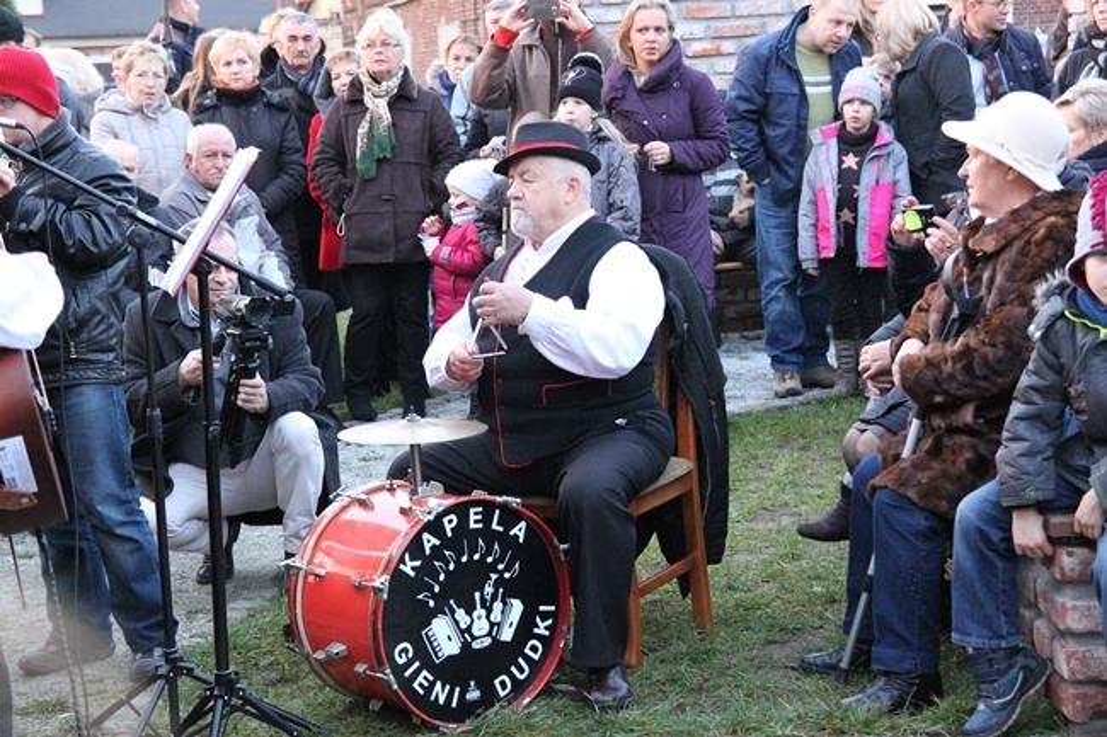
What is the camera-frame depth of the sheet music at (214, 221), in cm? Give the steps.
Opposite edges: (254, 147), (167, 292)
True span across the line of sight ~ 42.1 cm
Span in the image = sqrt((254 - 167)**2 + (292 - 147)**2) = 169 px
Focal length ~ 1660 px
Distance from the camera = focal length * true span / span in the image = 1660 * 42.1 / 169 = 413.5 cm
